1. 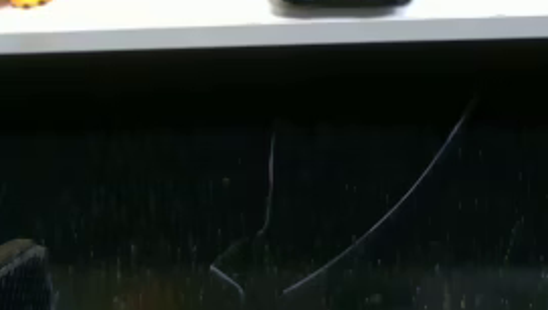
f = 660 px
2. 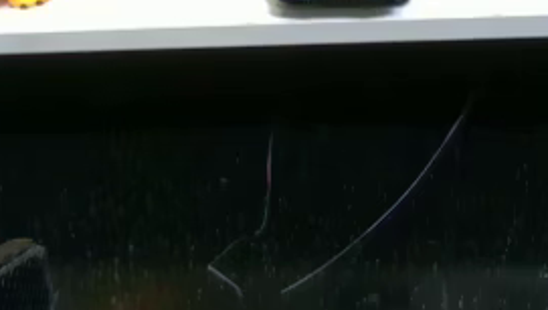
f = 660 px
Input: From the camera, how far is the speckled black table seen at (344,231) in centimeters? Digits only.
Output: 31.7
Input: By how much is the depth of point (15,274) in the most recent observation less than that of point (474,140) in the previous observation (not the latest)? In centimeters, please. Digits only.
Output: 26.1
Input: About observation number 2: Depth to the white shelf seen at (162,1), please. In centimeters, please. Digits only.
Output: 32.4
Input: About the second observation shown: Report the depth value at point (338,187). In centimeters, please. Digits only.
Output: 34.3
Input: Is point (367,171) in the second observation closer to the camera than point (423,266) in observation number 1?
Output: No
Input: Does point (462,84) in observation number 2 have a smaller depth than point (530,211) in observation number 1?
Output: No
